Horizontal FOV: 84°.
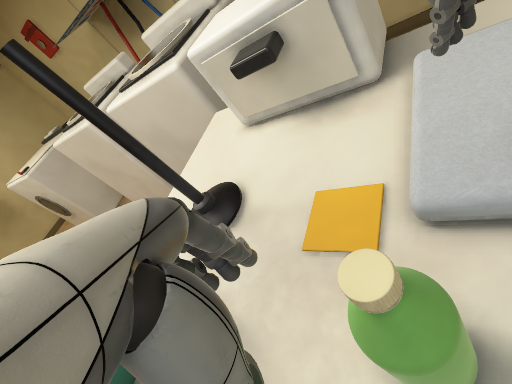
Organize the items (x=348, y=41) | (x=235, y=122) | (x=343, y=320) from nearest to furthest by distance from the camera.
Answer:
1. (x=343, y=320)
2. (x=348, y=41)
3. (x=235, y=122)

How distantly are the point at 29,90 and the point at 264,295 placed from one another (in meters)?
5.764

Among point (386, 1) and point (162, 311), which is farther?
point (386, 1)

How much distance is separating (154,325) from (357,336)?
8.19 inches

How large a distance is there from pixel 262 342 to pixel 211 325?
0.408 metres

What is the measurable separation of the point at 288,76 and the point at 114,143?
183.7cm

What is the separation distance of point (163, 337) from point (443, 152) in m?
0.440

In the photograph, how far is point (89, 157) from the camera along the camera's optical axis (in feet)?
7.944

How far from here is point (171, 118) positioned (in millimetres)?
1653

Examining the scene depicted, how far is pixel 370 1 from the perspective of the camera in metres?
0.648

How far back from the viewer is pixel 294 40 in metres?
0.631

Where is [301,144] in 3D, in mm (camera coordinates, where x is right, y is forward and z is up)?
(112, 693, 117)

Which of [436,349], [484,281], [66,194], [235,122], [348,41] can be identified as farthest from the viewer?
[66,194]

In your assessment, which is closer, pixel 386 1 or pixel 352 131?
pixel 352 131

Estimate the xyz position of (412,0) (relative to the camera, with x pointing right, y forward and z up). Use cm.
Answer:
(116.8, 210.7, 143.0)

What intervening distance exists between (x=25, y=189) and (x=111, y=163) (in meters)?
1.799

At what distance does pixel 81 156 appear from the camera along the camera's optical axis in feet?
8.052

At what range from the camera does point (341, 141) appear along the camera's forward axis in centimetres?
61.5

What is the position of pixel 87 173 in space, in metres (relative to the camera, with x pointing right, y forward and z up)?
(-2.042, 3.419, 0.224)

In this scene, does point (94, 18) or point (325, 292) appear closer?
point (325, 292)

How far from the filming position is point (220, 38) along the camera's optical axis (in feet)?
2.272

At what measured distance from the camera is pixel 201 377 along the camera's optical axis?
0.266 ft

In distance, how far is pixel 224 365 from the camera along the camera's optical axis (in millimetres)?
86
